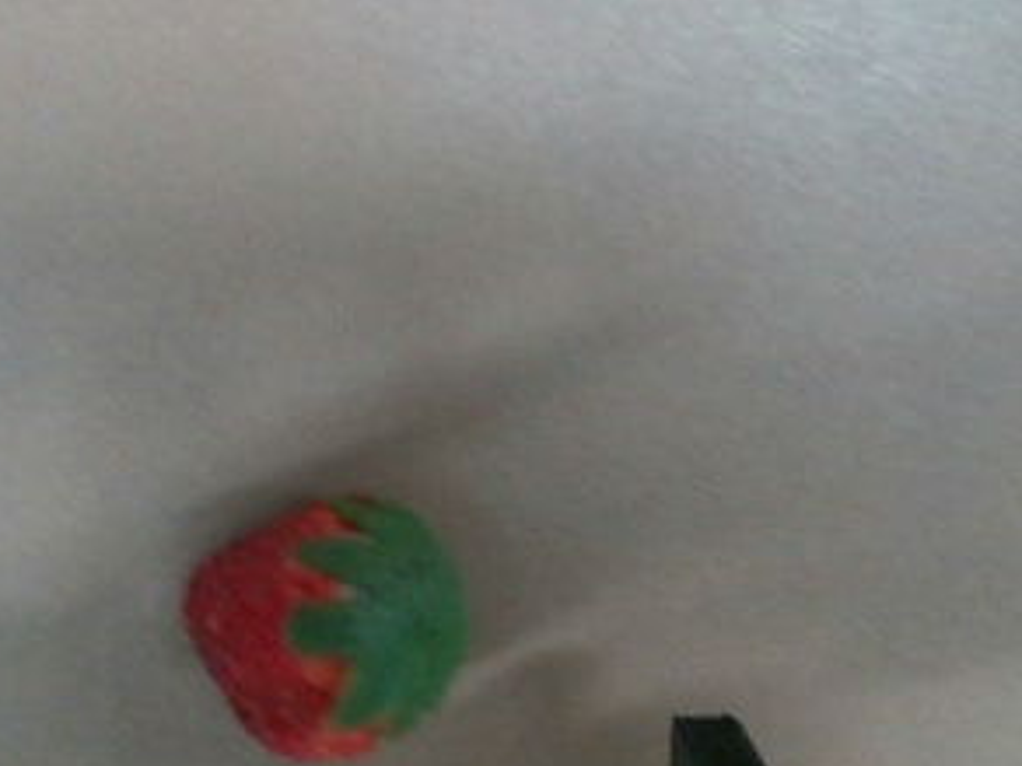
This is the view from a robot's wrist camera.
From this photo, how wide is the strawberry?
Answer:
Something like 3 cm.
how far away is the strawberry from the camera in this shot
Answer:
Depth: 16 cm.
